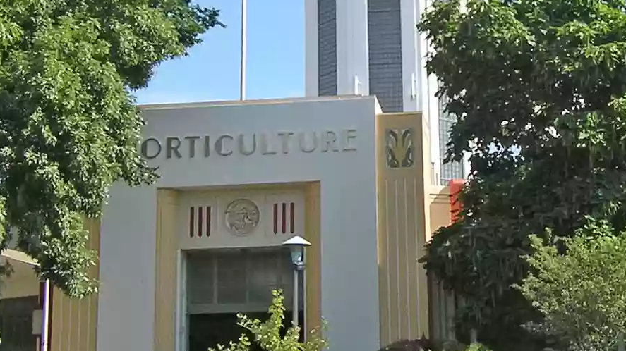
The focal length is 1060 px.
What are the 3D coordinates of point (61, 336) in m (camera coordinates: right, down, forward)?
(-5.96, 3.82, 25.11)

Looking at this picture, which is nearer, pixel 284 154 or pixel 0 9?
pixel 0 9

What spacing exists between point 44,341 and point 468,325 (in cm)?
902

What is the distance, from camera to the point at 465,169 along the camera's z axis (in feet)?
209

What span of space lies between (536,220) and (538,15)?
4386mm

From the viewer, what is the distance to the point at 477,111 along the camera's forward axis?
2316 centimetres

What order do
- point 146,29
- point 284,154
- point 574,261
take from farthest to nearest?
point 284,154 > point 146,29 > point 574,261

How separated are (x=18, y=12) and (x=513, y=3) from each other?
12831mm

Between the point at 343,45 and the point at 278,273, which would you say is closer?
the point at 278,273

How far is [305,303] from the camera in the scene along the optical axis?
2463cm

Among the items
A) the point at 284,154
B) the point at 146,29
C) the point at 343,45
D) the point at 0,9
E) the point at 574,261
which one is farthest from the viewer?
the point at 343,45

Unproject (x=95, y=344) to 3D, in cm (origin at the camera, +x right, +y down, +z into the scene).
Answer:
(-507, 395, 2472)

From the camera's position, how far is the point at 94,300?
25.0 m

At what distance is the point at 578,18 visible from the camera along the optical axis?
22.2m

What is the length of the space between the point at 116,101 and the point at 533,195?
9.01 m

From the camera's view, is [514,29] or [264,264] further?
[264,264]

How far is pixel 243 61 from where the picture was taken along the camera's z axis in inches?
1269

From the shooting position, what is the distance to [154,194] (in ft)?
82.8

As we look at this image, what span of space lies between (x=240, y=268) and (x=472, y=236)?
6735mm

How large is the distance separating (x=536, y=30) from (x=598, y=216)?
4.22 metres

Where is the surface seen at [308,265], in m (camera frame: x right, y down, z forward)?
(-0.10, 2.10, 24.63)

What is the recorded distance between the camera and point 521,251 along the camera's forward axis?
20892 millimetres

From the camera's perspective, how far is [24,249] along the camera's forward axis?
17.5 m
